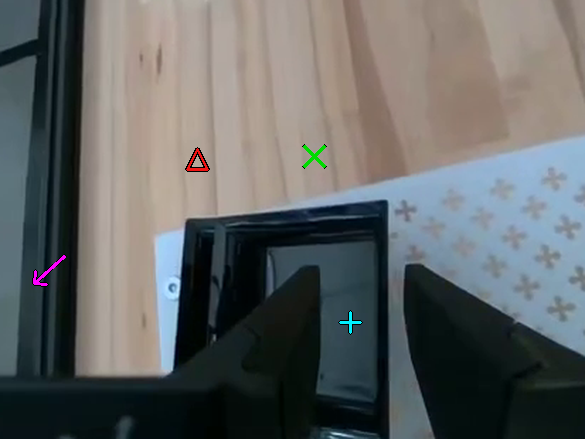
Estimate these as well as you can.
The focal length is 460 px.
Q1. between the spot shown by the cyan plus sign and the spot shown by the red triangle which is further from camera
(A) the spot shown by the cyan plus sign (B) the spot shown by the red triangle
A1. (B) the spot shown by the red triangle

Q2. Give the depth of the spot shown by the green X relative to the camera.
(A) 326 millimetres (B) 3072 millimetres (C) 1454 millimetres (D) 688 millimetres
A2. (A) 326 millimetres

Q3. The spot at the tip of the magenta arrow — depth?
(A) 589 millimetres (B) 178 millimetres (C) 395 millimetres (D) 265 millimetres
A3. (C) 395 millimetres

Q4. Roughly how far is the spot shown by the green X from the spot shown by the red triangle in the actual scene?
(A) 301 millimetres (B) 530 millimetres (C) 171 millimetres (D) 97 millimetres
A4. (D) 97 millimetres

